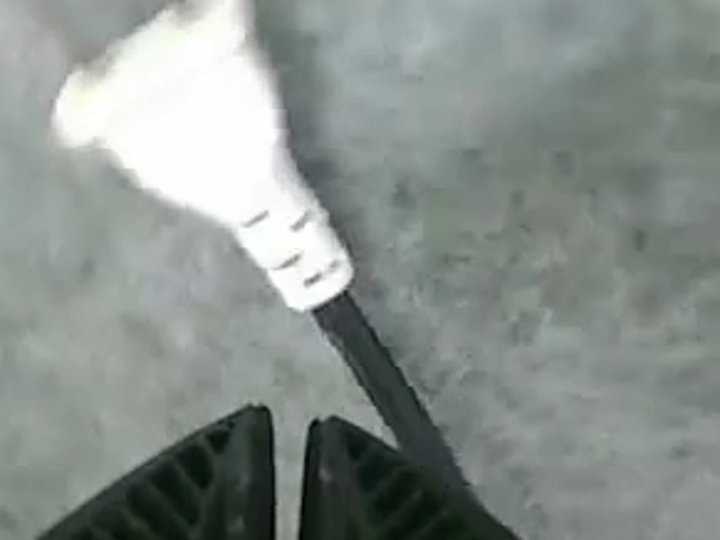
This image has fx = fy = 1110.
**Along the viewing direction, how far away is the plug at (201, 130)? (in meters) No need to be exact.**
Somewhere near 0.12 meters.

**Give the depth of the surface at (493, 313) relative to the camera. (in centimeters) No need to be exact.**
Roughly 15 centimeters from the viewpoint.

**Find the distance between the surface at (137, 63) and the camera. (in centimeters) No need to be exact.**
I'd say 12 centimeters.

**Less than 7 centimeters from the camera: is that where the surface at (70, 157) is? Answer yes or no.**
No

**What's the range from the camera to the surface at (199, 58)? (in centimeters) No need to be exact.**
I'd say 12 centimeters.

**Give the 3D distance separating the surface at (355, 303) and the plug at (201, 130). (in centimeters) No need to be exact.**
That's roughly 3 centimeters.

